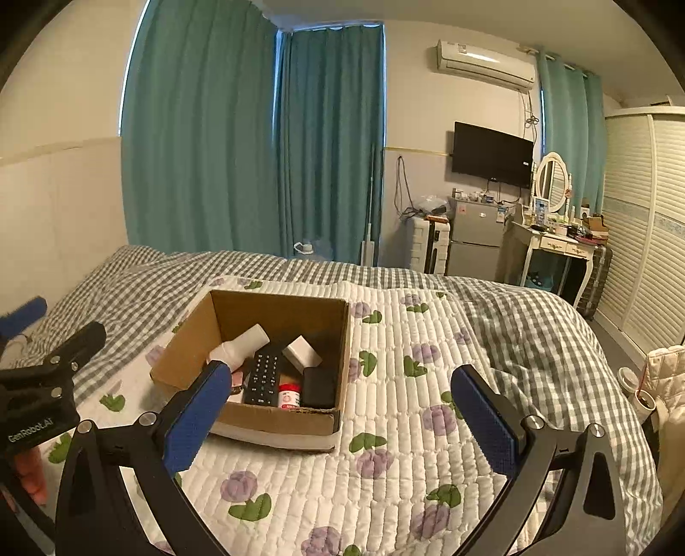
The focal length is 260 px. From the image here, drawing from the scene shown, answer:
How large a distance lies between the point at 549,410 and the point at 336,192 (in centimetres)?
217.6

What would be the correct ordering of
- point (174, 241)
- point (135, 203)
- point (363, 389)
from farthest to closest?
point (174, 241) → point (135, 203) → point (363, 389)

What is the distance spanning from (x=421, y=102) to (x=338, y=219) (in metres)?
1.252

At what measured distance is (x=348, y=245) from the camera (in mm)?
2323

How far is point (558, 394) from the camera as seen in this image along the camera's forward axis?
21.8cm

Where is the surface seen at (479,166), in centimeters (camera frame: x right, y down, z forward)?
(107.9, -95.8, 172.3)

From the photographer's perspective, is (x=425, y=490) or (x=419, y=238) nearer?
(x=425, y=490)

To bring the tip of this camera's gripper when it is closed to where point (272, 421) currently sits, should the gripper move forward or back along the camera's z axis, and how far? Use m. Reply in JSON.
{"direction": "forward", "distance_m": 0.097}

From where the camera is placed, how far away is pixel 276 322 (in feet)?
1.287

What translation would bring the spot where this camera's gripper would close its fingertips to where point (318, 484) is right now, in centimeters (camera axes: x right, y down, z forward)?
(-2.8, 18.2, 10.3)

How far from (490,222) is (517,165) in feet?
2.130

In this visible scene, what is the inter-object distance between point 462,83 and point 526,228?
1282 millimetres

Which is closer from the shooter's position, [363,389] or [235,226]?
[363,389]

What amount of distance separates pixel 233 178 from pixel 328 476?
5.515 feet

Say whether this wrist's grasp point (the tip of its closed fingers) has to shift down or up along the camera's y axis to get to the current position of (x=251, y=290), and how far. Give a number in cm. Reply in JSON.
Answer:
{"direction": "up", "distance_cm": 3.1}

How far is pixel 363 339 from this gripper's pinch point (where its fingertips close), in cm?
31.9

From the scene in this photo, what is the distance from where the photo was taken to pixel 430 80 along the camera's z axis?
156.6cm

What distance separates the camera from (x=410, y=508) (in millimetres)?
187

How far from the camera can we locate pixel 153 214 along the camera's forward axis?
36.51 inches

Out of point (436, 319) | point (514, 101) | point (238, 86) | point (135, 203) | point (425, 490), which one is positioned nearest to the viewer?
point (425, 490)

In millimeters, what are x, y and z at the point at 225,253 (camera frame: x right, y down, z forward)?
(-337, -99, 705)

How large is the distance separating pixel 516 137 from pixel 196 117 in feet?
7.407

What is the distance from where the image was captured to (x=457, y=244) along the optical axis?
1.702m

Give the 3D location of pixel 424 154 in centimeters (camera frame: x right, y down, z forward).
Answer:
(64.6, -106.3, 184.3)

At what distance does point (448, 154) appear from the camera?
179.2 cm

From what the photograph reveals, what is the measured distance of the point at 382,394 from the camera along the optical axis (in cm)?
34.5
